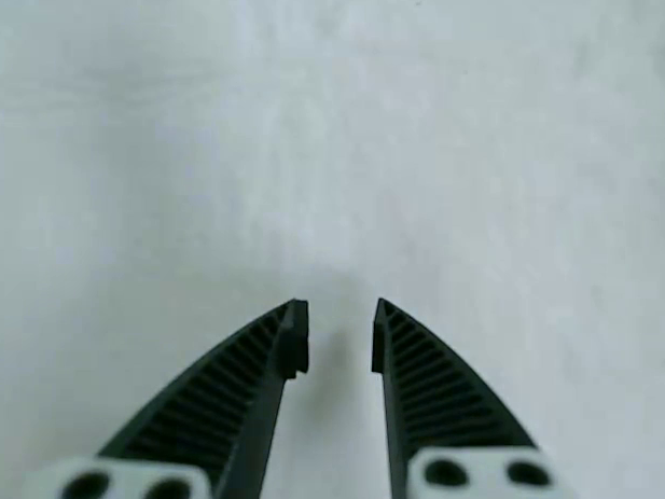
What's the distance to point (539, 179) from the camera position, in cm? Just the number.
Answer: 13.5
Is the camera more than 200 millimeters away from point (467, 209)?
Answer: Nope.
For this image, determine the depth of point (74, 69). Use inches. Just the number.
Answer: 6.9
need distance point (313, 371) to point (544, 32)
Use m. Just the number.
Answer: 0.118
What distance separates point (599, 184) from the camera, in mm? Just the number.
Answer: 131
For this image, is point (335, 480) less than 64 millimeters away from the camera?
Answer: Nope.
